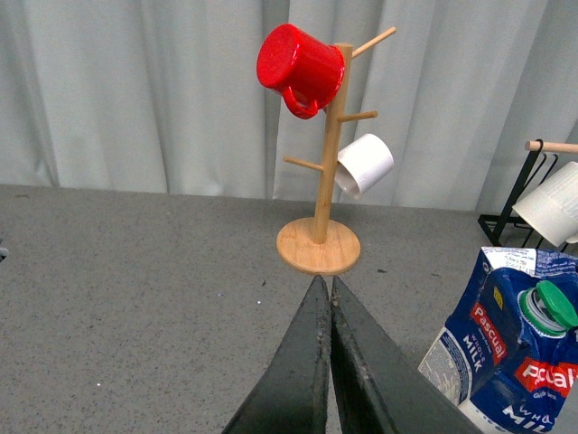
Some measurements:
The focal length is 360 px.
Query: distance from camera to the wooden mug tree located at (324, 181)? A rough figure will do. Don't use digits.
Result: forty-nine centimetres
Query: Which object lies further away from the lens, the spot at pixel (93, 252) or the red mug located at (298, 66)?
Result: the spot at pixel (93, 252)
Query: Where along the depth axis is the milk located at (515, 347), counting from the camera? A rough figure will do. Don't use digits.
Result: twenty-two centimetres
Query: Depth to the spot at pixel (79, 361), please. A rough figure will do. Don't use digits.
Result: thirty-eight centimetres
